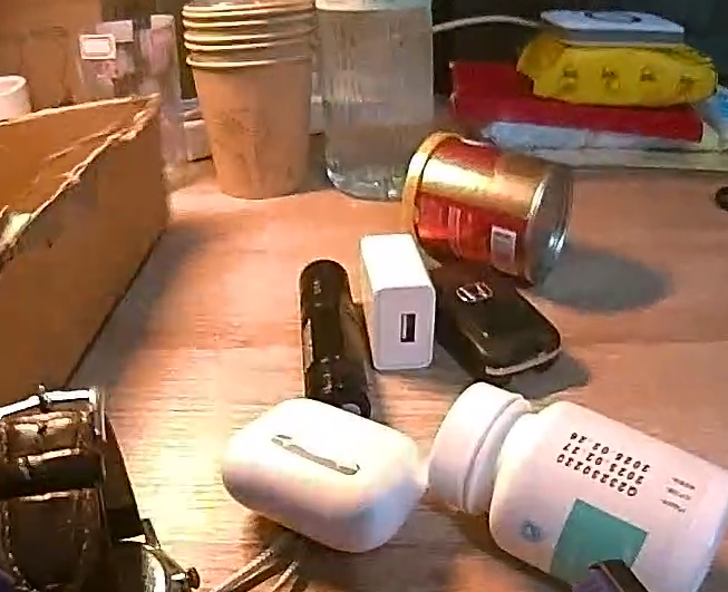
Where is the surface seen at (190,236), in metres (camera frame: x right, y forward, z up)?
(-0.089, 0.345, 0.031)

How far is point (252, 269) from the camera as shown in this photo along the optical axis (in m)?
0.315

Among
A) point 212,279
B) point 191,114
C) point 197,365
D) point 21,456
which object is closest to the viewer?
point 21,456

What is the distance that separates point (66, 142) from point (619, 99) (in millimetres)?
350

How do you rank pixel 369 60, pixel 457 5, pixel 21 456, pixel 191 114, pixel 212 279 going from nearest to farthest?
pixel 21 456, pixel 212 279, pixel 369 60, pixel 191 114, pixel 457 5

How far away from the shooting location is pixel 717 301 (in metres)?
0.289

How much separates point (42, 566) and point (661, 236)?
0.333 meters

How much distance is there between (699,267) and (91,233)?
0.923 feet

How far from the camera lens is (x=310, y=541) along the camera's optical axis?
0.178 m

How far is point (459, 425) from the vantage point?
0.558 feet

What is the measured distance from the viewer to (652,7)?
587 millimetres

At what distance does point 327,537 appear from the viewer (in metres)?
0.164

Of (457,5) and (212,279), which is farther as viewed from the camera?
(457,5)

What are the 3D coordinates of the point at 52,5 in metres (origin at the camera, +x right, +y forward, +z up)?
(-0.197, 0.389, 0.197)

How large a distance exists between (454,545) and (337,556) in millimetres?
32

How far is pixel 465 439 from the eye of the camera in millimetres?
167

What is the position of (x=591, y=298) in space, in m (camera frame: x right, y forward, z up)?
(0.100, 0.290, 0.000)

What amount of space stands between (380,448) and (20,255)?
124 millimetres

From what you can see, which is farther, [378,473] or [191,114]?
[191,114]

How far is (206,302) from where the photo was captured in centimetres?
28.9

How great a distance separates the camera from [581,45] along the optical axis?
424 mm

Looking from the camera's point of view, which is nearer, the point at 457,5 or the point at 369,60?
the point at 369,60

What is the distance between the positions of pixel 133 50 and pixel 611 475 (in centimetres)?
32.4
